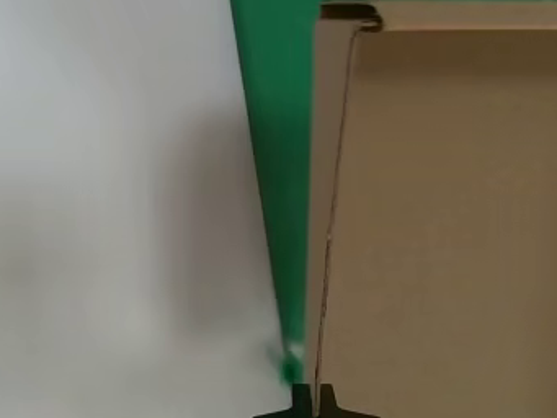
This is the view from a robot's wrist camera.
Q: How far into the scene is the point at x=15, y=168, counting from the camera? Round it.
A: roughly 12 in
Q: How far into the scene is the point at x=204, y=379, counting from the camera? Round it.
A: roughly 14 in
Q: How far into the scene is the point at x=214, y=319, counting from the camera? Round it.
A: roughly 14 in
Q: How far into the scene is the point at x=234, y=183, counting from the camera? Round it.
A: roughly 14 in
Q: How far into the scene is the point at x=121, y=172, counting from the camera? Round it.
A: roughly 13 in
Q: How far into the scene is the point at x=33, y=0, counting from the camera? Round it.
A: roughly 11 in
